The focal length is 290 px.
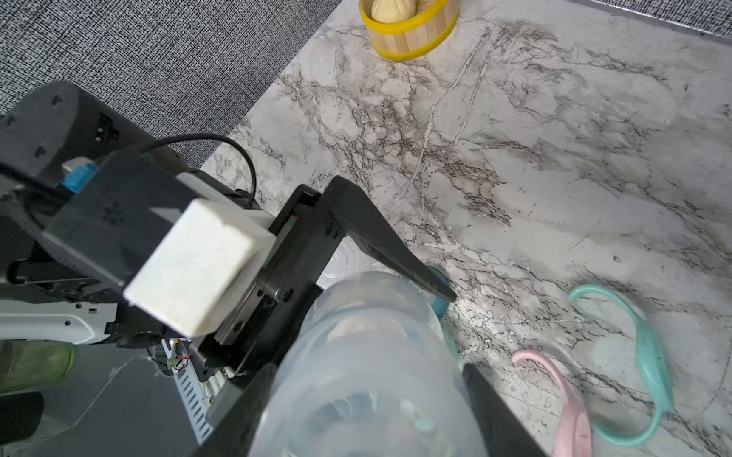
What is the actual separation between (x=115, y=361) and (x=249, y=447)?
2.231 ft

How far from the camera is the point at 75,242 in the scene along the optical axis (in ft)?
0.25

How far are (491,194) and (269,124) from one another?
17.78 inches

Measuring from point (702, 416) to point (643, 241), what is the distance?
6.20 inches

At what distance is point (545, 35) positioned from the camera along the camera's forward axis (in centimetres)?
42.7

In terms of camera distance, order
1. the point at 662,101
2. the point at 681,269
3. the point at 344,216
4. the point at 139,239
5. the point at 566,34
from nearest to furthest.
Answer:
1. the point at 139,239
2. the point at 344,216
3. the point at 681,269
4. the point at 662,101
5. the point at 566,34

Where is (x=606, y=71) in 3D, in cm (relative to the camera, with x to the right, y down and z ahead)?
(33.0, -20.1, 38.1)

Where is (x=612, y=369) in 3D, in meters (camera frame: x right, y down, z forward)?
(0.257, 0.136, 0.297)

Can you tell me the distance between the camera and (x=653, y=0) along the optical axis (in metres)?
0.35

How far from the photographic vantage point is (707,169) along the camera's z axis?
31.3 centimetres

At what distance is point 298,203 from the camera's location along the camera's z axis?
165 mm

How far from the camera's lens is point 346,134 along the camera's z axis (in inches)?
20.04

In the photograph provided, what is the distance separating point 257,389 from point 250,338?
0.277 feet

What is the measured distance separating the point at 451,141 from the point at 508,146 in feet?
0.26

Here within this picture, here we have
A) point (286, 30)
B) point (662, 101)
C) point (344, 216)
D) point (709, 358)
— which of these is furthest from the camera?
point (286, 30)

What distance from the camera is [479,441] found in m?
0.07

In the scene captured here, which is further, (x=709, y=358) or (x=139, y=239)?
(x=709, y=358)

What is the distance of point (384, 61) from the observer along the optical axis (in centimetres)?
52.6

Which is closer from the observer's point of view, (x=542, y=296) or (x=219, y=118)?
(x=542, y=296)

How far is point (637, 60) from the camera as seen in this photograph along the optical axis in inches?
14.61

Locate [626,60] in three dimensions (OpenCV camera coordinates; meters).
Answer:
(0.354, -0.213, 0.376)

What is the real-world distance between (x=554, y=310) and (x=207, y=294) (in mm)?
368

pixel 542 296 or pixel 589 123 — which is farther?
pixel 589 123
